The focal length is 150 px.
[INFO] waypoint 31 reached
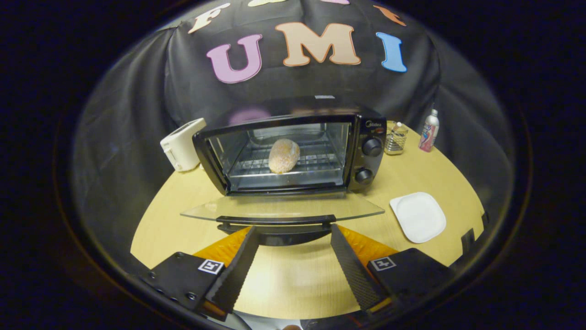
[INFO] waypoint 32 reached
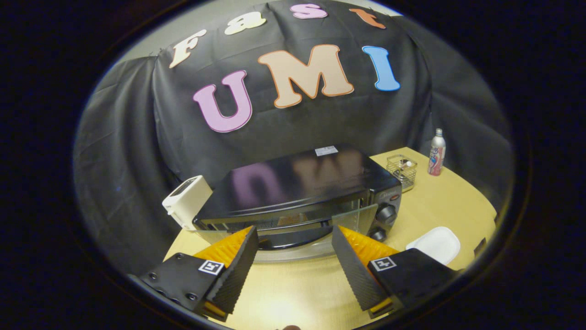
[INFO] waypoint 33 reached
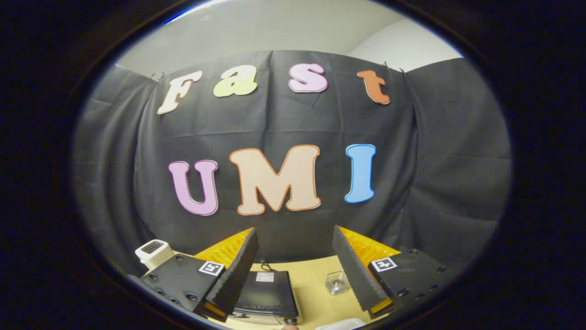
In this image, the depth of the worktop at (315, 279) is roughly 19.0 in.
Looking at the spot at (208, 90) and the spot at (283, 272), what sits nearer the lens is the spot at (283, 272).
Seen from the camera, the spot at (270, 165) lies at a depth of 23.8 in.
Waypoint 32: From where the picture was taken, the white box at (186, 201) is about 16.0 in away.
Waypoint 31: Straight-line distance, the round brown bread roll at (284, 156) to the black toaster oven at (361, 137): 6.1 in.
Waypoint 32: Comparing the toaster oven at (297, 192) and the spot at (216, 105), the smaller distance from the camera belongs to the toaster oven at (297, 192).
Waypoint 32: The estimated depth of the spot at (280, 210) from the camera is 7.3 in.
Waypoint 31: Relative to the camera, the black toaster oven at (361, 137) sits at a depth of 9.0 in.
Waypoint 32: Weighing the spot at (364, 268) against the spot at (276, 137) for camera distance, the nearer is the spot at (364, 268).
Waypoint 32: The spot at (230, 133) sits 25.1 in from the camera.
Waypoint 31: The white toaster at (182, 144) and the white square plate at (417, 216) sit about 28.9 in from each other.
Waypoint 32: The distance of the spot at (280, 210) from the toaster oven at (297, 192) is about 1.7 in.
